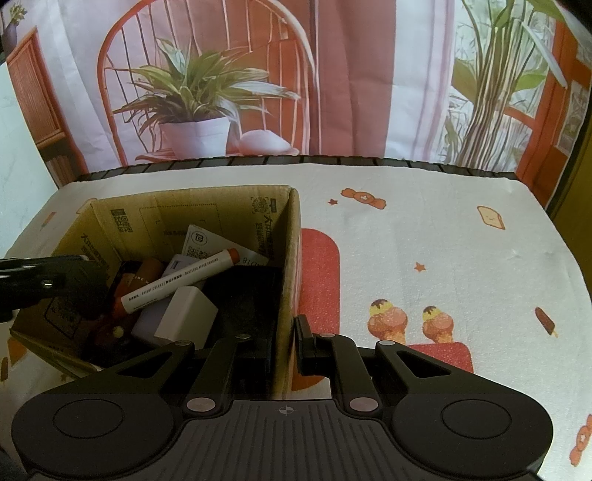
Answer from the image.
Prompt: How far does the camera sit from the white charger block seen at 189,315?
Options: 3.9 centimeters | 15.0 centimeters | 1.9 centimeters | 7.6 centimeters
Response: 15.0 centimeters

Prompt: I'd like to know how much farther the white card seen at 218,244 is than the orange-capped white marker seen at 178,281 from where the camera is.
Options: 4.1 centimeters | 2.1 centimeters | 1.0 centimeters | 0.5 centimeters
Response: 4.1 centimeters

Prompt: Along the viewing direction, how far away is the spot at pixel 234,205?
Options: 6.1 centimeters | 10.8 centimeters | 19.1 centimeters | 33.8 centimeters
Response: 19.1 centimeters

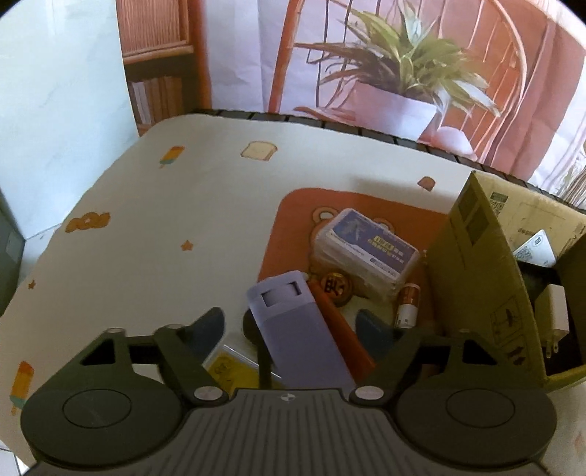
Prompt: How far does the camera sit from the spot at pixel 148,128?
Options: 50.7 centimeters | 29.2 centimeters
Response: 50.7 centimeters

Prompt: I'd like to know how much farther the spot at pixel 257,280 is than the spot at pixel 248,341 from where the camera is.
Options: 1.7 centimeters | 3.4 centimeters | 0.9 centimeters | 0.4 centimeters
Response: 3.4 centimeters

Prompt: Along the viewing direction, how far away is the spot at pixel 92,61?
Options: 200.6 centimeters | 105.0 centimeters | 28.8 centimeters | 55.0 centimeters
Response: 55.0 centimeters

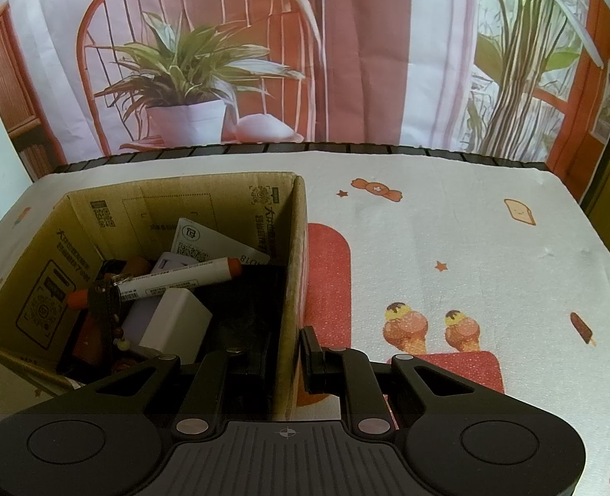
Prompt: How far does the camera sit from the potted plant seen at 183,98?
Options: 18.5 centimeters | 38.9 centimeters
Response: 38.9 centimeters

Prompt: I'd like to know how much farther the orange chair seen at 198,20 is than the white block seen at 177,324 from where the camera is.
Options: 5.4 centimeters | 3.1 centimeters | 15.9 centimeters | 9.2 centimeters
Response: 15.9 centimeters

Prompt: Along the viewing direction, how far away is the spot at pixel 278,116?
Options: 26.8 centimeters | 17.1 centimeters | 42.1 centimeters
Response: 42.1 centimeters

